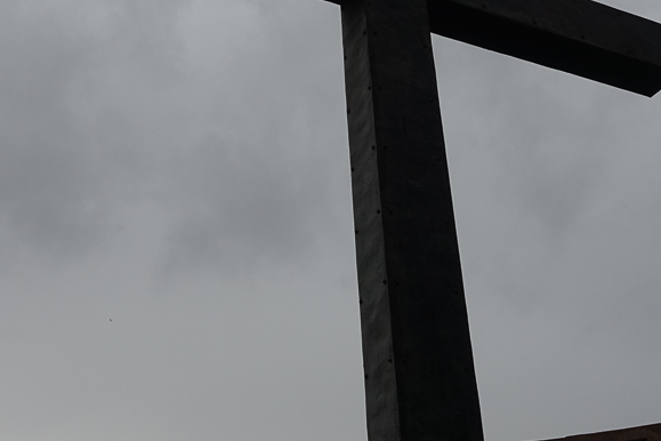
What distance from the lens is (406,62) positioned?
11.6ft

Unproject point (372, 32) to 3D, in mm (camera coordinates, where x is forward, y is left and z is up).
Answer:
(3536, -173, 771)

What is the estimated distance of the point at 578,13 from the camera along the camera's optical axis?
166 inches

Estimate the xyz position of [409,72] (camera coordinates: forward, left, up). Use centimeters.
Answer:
(351, -32, 60)

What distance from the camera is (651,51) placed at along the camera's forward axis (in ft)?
14.0

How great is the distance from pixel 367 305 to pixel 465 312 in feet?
1.13

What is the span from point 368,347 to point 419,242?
41 cm

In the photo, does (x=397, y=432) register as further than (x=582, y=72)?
No

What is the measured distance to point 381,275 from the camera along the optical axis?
3032 millimetres

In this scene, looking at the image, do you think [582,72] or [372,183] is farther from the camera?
[582,72]

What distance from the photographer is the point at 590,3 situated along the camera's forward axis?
4.28 metres

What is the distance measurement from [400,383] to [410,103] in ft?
3.78

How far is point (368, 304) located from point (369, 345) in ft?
0.52

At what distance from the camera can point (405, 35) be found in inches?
142

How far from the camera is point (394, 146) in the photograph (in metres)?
3.28

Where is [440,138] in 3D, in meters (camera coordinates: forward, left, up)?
(3.44, -0.43, 0.33)

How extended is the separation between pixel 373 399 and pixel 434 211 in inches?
28.1

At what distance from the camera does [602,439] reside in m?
34.2

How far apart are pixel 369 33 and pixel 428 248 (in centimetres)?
96

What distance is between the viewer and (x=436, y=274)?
3095 mm
